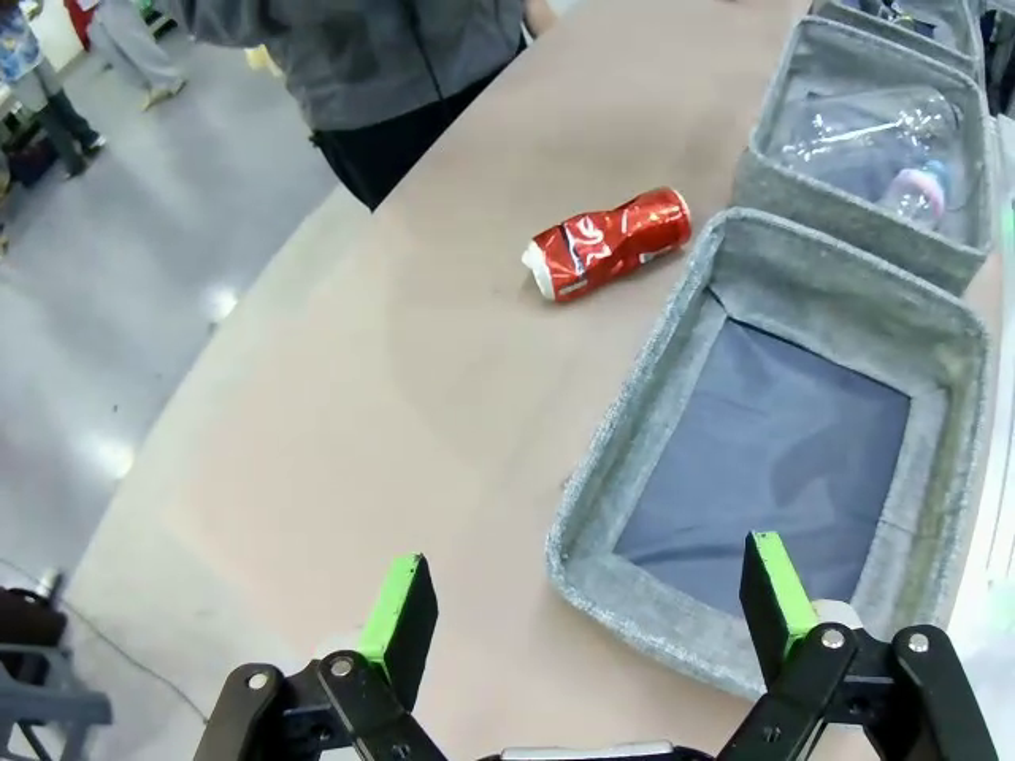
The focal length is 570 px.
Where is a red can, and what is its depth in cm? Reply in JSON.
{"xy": [597, 246], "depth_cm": 41.9}
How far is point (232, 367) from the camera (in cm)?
167.2
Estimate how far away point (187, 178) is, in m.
2.229
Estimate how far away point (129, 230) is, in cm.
214.8
